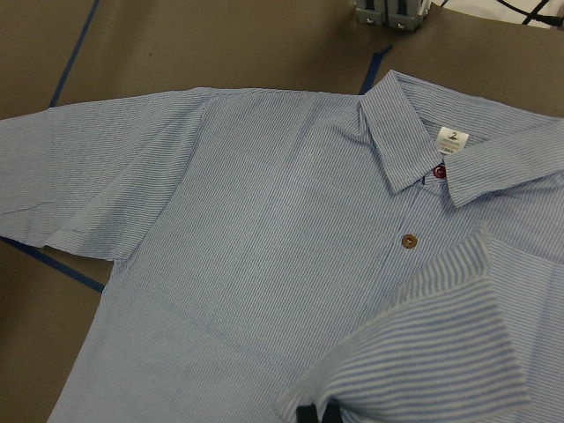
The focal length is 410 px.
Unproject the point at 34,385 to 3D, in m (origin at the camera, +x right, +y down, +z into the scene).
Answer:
(-0.287, 0.203, 0.469)

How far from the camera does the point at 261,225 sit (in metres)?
0.42

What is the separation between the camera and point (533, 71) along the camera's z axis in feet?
1.24

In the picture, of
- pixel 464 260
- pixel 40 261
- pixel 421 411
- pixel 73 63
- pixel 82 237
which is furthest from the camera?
pixel 73 63

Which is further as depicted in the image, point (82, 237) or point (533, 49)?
point (82, 237)

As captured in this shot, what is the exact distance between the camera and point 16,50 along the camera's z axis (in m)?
0.58

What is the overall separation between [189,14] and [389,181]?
0.33m

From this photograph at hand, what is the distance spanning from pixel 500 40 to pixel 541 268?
0.22 meters

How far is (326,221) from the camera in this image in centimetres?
40.5

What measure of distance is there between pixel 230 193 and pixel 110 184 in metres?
0.16

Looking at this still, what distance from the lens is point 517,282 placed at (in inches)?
13.63

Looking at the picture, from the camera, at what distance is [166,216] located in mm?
460

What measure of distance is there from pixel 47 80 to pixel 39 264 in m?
0.25

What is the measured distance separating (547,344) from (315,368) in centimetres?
26.3

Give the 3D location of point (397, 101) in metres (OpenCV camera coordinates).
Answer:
(0.110, -0.105, 0.395)

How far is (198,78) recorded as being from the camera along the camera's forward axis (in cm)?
48.3

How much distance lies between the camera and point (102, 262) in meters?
0.48

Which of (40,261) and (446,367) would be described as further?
(40,261)

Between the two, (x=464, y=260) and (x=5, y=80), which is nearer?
(x=464, y=260)

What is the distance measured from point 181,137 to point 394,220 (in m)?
0.26

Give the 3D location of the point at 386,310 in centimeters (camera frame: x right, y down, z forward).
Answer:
(4.7, 4.6, 18.7)

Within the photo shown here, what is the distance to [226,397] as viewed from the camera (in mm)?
401

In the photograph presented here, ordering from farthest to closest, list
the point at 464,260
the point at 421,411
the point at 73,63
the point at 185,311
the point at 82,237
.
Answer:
the point at 73,63, the point at 82,237, the point at 185,311, the point at 464,260, the point at 421,411
